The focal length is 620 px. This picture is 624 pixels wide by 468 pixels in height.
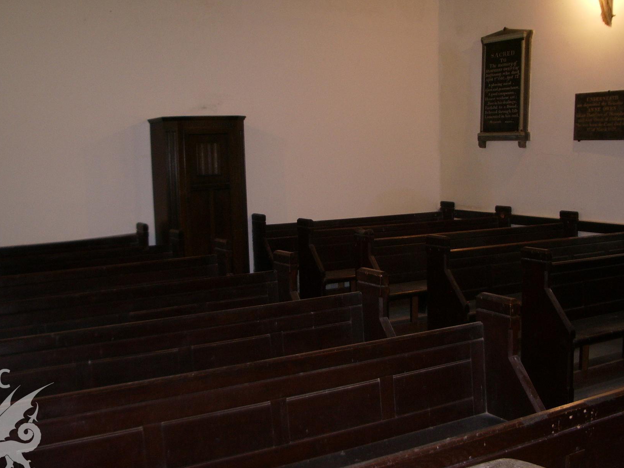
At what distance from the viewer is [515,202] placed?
280 inches

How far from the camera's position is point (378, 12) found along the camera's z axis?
767cm

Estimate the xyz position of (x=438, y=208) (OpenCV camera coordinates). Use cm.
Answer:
(166, -33, 818)

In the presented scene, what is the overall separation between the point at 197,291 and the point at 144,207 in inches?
130

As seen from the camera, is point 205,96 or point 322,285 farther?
point 205,96

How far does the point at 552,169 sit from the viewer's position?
6.67 m

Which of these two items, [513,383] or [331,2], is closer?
[513,383]

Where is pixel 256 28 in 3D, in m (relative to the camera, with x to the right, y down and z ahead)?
(-0.63, -2.30, 6.99)

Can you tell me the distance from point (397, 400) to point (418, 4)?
6.63 metres

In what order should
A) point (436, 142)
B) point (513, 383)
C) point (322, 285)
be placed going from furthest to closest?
1. point (436, 142)
2. point (322, 285)
3. point (513, 383)

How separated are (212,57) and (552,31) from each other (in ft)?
11.9

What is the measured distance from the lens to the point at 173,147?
6.15 meters

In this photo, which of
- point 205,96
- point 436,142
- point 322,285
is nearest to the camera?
point 322,285

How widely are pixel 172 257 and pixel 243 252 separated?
1.90 metres

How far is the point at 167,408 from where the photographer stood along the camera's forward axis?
78.3 inches

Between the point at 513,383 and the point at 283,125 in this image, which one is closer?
the point at 513,383

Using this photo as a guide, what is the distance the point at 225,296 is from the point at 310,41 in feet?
15.1

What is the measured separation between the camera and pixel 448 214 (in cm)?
743

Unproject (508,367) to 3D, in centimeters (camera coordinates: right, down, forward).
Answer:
(78, 53, 246)

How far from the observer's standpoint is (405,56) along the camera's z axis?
788cm

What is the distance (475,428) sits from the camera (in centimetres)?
239

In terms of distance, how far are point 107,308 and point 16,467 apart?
1.59m

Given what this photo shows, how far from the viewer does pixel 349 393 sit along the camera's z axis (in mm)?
2272
